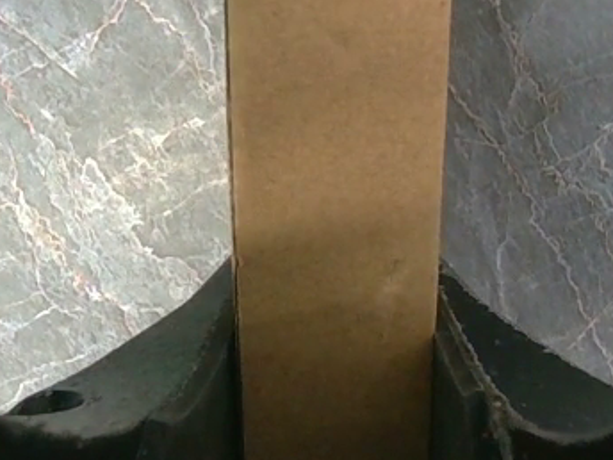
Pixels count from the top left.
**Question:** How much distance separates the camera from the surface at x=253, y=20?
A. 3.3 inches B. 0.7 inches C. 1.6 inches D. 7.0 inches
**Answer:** A. 3.3 inches

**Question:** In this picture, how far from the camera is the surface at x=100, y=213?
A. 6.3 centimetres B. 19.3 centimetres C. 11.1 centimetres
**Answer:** B. 19.3 centimetres

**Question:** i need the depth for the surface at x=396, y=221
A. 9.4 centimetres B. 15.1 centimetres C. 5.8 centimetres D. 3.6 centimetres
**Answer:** A. 9.4 centimetres

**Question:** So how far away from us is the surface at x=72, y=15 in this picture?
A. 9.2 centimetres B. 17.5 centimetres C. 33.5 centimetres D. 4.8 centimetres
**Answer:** B. 17.5 centimetres

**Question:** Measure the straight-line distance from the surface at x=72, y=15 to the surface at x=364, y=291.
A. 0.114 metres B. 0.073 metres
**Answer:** A. 0.114 metres

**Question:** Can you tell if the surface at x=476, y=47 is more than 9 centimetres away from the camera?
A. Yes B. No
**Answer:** A. Yes

